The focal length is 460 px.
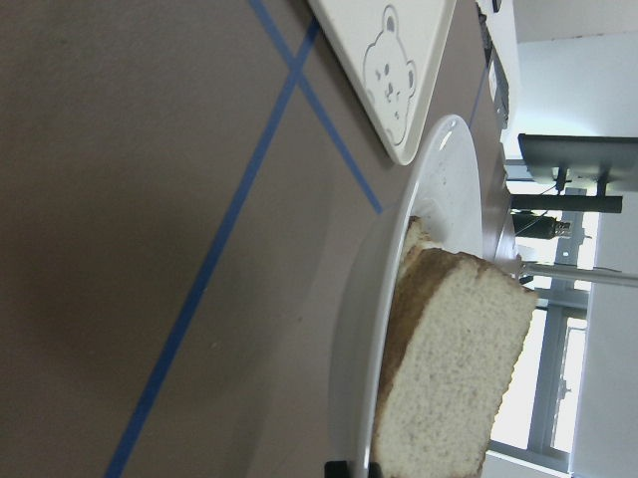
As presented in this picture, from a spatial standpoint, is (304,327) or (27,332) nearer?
(27,332)

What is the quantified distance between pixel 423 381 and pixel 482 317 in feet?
0.120

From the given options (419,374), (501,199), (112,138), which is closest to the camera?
(419,374)

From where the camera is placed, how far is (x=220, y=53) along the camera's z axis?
0.822 feet

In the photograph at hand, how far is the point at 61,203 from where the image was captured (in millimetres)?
186

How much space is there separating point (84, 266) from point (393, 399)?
139 millimetres

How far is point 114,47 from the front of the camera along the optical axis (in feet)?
0.646

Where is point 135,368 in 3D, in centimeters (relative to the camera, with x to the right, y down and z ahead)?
(-9.0, 6.3, 22.7)

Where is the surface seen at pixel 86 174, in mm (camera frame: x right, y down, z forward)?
(-97, -28, 193)

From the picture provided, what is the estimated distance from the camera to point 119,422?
0.223 meters

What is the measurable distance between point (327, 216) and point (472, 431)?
0.223 m

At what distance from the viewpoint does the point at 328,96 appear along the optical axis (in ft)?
1.147

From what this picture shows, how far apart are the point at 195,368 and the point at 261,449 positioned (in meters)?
0.105

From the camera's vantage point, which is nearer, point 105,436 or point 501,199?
point 105,436

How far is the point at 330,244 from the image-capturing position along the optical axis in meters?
0.380

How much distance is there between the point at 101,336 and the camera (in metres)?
0.209

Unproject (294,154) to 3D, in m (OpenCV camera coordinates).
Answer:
(-0.017, -0.060, 0.320)

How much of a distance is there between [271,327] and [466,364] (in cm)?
17.7

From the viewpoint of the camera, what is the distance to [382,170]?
1.475 feet

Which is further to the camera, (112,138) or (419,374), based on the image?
(112,138)

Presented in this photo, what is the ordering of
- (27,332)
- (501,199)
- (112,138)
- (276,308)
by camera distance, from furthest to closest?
(501,199) > (276,308) > (112,138) > (27,332)

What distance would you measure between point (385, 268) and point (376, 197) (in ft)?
0.970

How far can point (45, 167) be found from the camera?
0.178 metres
